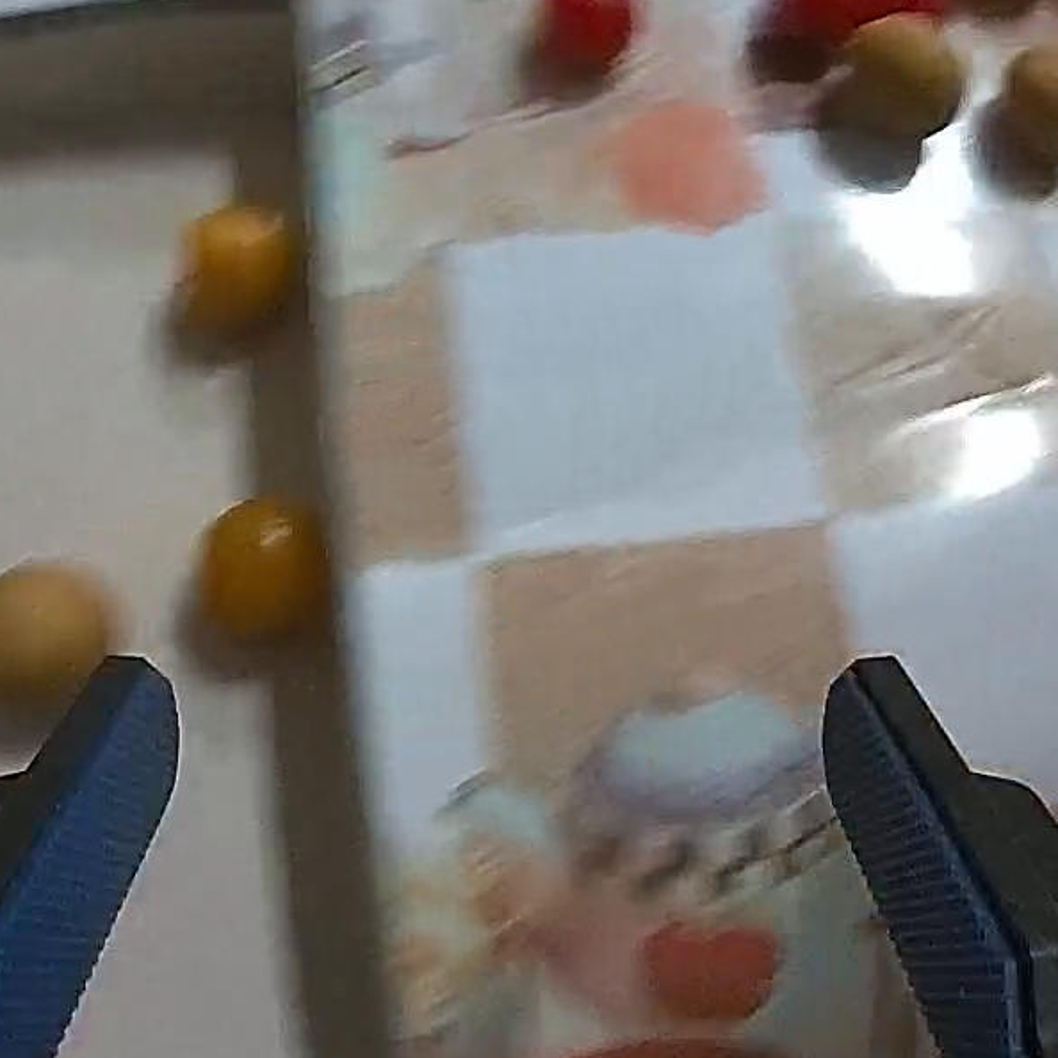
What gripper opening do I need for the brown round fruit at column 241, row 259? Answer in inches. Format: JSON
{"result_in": 0.8}
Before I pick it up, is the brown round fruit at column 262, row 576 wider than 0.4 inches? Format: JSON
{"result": true}
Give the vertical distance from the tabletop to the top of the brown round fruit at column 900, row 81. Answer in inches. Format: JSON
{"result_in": 0.9}
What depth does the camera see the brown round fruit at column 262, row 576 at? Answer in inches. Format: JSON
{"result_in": 6.9}
